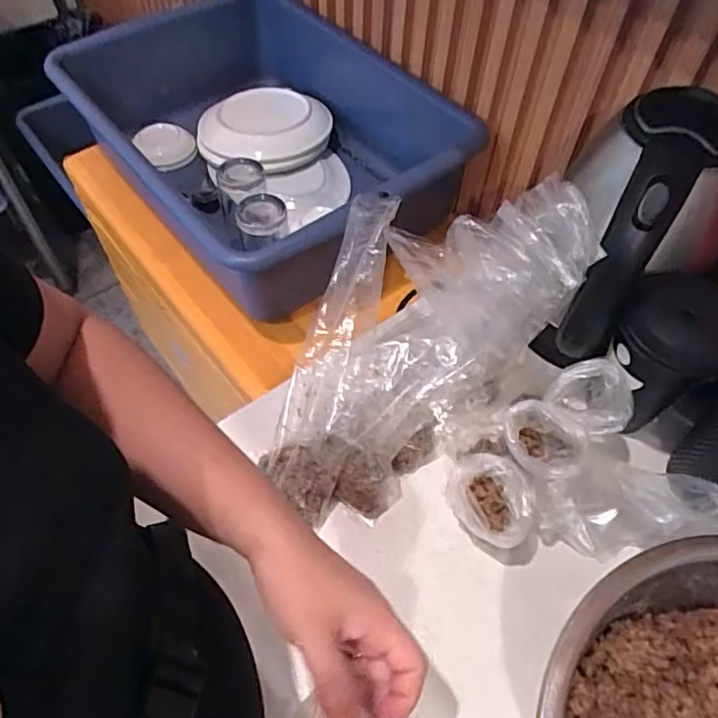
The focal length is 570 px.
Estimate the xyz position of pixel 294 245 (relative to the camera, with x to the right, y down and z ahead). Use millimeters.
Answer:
(-65, -114, 576)

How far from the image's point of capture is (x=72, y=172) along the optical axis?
2.814 ft

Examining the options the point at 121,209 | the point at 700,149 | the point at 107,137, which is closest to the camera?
the point at 700,149

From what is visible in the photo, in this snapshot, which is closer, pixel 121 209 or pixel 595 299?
pixel 595 299

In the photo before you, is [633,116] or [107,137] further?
[107,137]

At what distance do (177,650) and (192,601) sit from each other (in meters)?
0.046

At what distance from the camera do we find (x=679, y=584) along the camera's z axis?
397 mm

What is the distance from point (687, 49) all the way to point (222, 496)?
1.739 ft

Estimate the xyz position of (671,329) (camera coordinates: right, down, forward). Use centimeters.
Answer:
(23.4, -2.2, 42.9)

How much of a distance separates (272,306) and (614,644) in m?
0.504

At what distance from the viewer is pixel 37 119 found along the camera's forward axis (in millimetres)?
1181

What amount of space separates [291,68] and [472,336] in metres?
0.632

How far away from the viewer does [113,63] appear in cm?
86.0

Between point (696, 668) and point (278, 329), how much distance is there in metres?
0.505

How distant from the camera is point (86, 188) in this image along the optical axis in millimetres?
832

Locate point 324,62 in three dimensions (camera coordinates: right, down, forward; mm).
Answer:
(-53, -449, 869)

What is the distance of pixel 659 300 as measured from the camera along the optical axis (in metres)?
0.446

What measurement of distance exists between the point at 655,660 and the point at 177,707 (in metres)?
0.296

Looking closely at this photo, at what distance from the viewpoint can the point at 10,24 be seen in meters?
1.463

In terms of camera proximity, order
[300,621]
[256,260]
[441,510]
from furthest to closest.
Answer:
[256,260] > [441,510] > [300,621]

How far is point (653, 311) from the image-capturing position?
0.441 meters

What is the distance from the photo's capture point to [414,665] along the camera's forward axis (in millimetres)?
307

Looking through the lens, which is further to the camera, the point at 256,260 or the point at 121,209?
the point at 121,209
